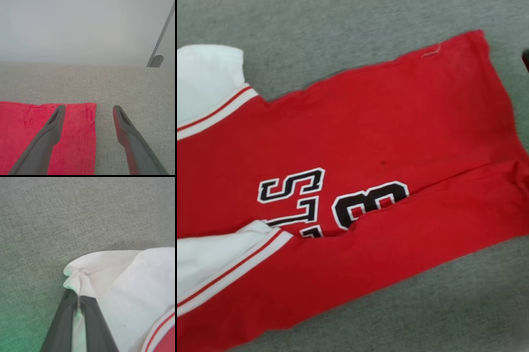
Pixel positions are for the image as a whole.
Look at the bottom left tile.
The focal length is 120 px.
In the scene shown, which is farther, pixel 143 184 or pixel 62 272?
pixel 143 184

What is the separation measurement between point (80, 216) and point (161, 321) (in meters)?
0.147

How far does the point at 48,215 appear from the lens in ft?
0.367

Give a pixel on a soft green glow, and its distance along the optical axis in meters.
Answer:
(5, 327), 0.098 meters

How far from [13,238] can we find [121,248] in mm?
109

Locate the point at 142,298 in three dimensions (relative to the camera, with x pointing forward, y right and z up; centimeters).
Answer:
(13.7, 6.1, -3.8)

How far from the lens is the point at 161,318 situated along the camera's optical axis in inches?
5.64

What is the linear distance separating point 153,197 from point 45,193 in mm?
138

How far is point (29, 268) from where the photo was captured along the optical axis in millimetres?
105

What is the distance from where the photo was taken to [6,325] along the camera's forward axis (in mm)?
98

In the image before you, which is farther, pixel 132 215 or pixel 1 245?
pixel 132 215

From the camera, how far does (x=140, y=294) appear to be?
136mm

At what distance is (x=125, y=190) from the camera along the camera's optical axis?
0.143 metres

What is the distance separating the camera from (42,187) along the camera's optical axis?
0.112 m

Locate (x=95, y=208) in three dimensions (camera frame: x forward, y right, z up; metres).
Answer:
(0.128, 0.009, 0.060)

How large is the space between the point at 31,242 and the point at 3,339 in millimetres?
90

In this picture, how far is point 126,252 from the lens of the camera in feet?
0.434

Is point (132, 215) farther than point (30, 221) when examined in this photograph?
Yes
